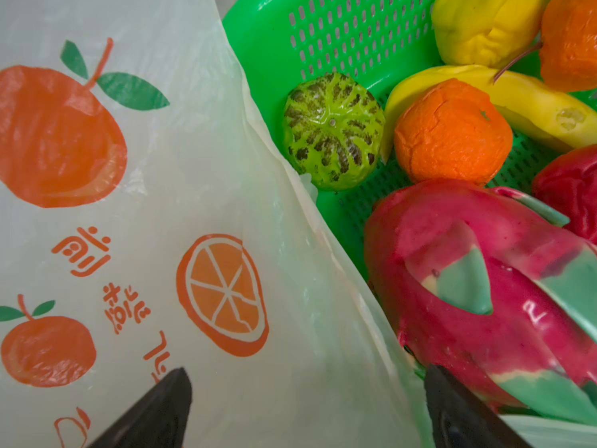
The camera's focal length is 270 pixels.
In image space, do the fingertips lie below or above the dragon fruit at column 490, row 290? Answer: Below
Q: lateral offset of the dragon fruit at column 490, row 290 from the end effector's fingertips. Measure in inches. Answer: Right: 2.9 in
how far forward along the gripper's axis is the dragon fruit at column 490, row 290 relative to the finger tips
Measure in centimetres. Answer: 2.3 cm
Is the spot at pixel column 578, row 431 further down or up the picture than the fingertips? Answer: Down
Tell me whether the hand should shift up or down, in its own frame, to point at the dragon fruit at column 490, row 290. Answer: Up
